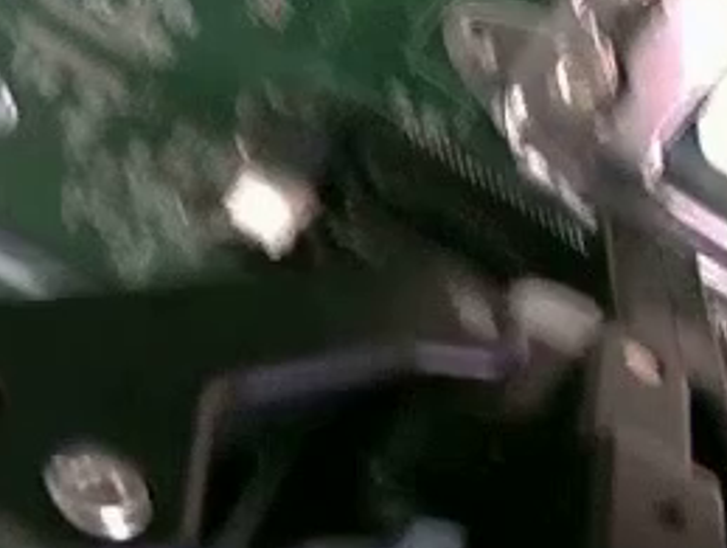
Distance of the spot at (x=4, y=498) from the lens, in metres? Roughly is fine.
0.07 m
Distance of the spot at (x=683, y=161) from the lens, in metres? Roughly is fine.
0.14 m
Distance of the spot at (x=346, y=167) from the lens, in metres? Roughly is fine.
0.15 m
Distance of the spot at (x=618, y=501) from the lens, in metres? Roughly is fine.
0.09 m
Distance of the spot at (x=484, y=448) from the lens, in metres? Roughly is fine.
0.11 m
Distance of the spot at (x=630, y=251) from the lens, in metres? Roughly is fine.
0.14 m
